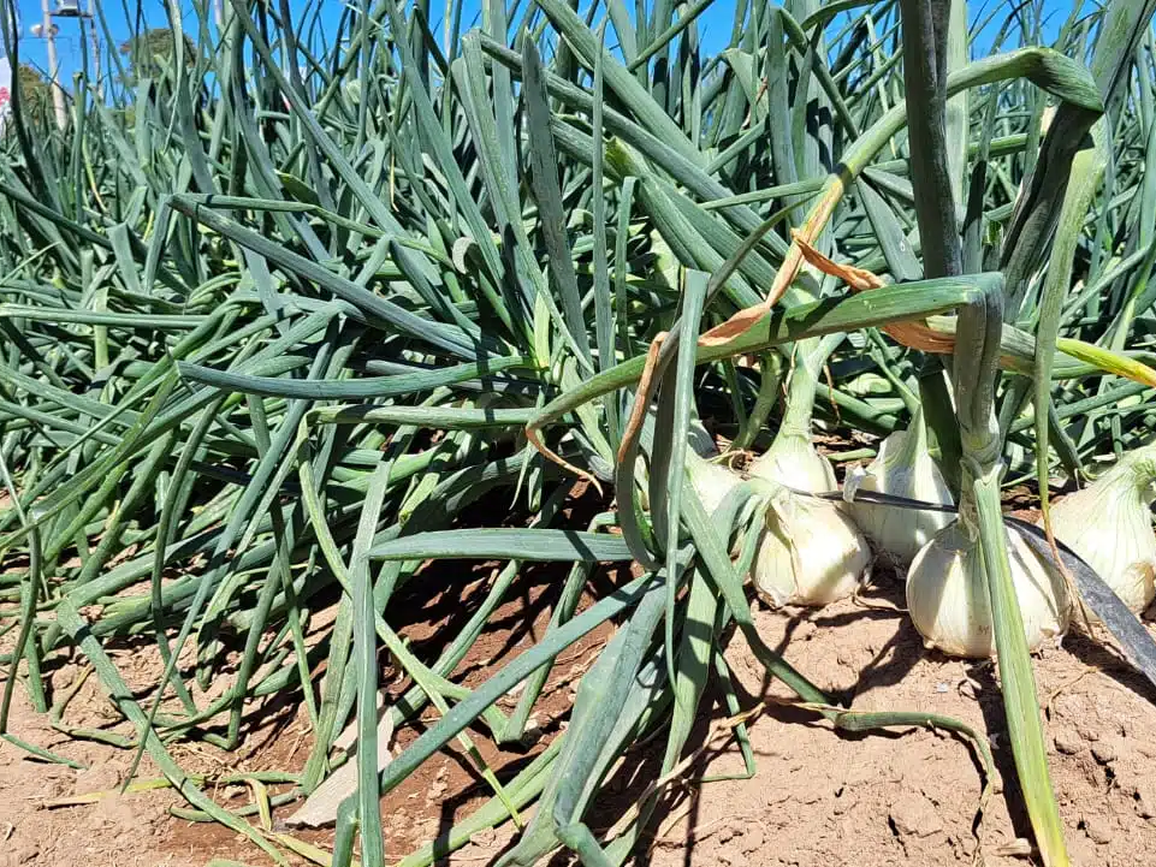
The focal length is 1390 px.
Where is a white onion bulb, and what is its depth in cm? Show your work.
Position in the image: (1119, 527)
Endpoints: (1109, 468), (1132, 610)
Apparent span = √((1132 − 1109)² + (610 − 468)²) = 144 px
True span ≈ 10.4 cm
Distance = focal length × true span / apparent span = 1390 × 10.4 / 144 = 100.4 cm
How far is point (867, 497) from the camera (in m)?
1.090
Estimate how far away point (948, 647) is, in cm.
99.5
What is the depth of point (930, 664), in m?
1.012
